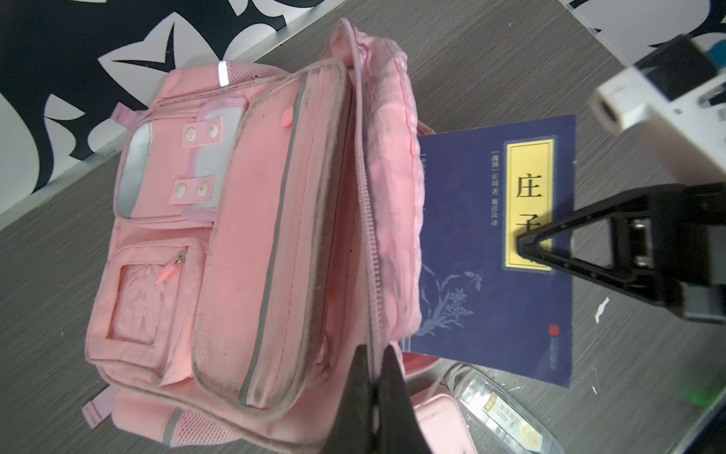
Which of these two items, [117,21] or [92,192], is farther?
[92,192]

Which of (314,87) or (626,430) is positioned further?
(626,430)

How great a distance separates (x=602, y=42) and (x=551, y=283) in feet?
1.469

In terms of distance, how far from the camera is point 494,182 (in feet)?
0.663

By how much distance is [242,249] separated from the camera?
0.619ft

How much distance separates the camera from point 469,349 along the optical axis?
0.656ft

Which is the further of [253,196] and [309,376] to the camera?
[253,196]

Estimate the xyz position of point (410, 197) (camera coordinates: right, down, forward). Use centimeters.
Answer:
(1.6, -0.8, 9.9)

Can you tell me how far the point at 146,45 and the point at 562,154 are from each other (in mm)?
473

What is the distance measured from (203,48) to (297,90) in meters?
0.283

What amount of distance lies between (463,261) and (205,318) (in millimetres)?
204

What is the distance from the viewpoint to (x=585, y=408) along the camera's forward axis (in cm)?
30.4

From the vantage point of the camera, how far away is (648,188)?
0.487ft

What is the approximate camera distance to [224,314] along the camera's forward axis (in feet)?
0.600

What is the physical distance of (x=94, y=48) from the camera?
0.968 feet

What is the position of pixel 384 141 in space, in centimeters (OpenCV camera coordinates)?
(0.5, -2.9, 10.2)

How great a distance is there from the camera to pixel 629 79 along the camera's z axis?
0.498 ft

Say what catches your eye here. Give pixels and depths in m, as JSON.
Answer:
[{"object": "blue book", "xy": [483, 315], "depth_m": 0.198}, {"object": "bag", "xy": [235, 243], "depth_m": 0.193}]
